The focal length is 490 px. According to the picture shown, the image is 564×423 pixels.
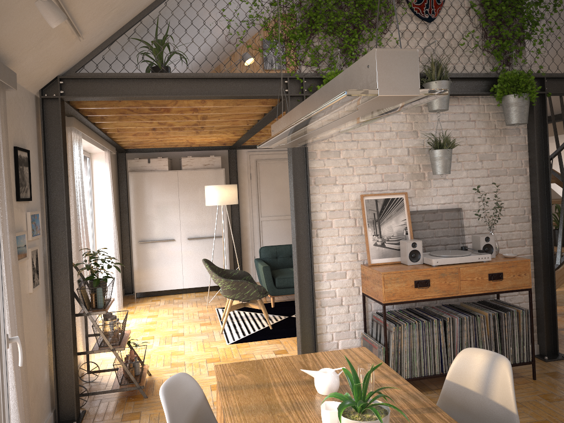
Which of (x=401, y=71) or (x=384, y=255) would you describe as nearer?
(x=401, y=71)

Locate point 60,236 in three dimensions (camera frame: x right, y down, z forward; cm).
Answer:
(-161, 33, 354)

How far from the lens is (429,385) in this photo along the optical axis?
12.7ft

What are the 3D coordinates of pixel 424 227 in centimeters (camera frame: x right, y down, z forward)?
(122, 31, 416)

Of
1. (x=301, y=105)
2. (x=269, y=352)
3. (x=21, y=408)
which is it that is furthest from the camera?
(x=269, y=352)

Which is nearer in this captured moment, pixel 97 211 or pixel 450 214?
pixel 450 214

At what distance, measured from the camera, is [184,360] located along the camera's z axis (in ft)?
15.5

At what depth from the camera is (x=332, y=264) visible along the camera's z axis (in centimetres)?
401

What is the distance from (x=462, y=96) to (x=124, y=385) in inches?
147

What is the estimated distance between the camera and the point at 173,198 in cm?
781

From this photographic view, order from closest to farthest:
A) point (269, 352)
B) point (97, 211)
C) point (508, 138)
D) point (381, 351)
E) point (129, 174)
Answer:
point (381, 351)
point (508, 138)
point (269, 352)
point (97, 211)
point (129, 174)

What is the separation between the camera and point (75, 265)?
3998 mm

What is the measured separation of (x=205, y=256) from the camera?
25.9 feet

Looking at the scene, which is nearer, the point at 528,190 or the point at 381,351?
the point at 381,351

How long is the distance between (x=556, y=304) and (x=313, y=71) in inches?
117

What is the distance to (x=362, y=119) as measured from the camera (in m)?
1.57

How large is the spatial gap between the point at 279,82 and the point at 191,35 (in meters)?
1.98

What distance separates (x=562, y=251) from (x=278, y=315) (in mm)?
3322

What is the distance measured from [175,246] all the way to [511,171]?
5204 millimetres

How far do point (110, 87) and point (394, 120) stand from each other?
2.28 meters

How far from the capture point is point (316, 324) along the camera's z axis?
153 inches

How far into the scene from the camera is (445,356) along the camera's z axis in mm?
3730

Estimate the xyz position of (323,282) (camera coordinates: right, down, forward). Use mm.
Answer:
(336, 753, 3994)
